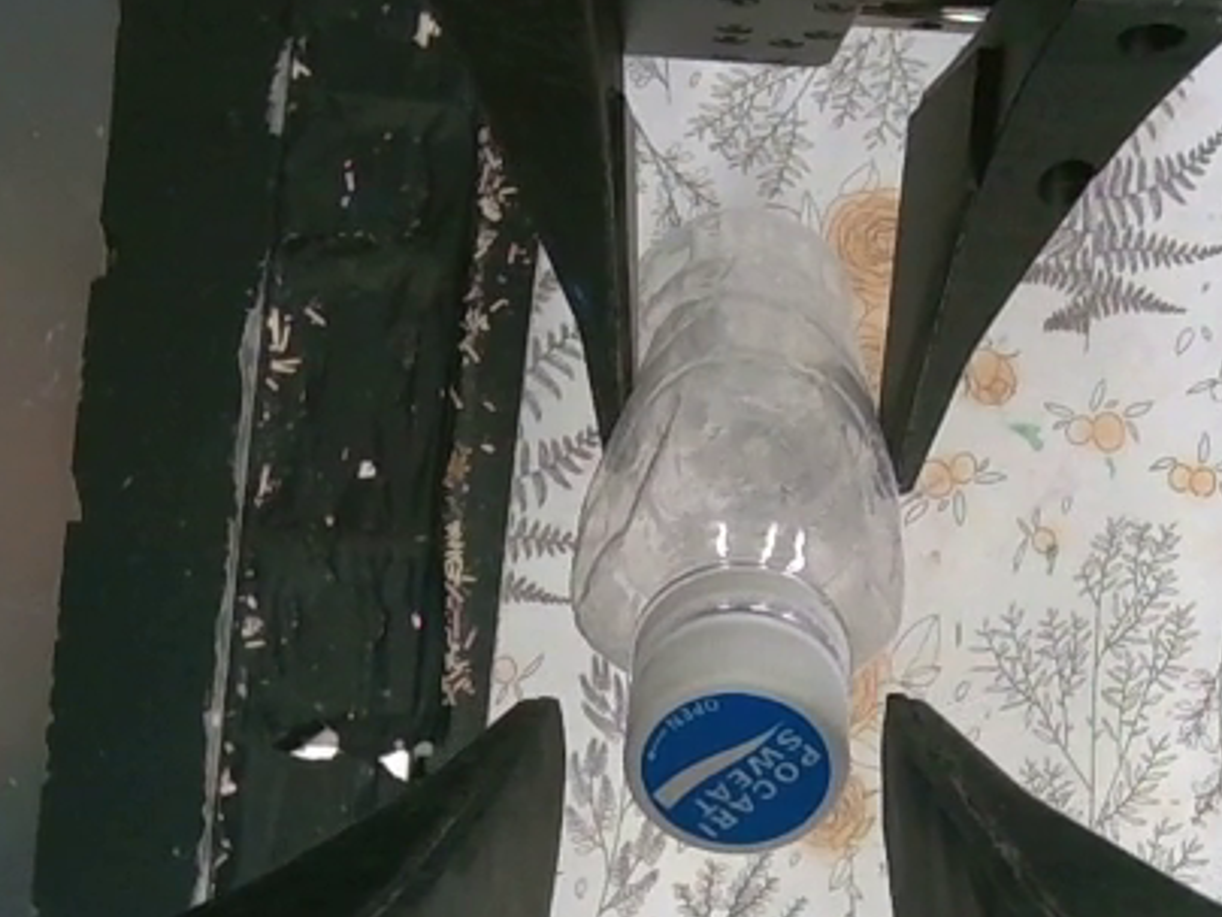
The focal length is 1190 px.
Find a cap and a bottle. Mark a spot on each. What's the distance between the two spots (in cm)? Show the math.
Cap: at (736, 730), depth ~ 15.1 cm
Bottle: at (736, 573), depth ~ 17.0 cm
Difference in the image plane ~ 2.0 cm
Depth difference = 17.0 - 15.1 = 1.9 cm
Distance = sqrt(difference in the image plane**2 + depth difference**2) = sqrt(2.0**2 + 1.9**2) = 2.8 cm
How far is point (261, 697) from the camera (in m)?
0.39
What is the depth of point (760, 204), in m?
0.40
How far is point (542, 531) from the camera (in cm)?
39.3
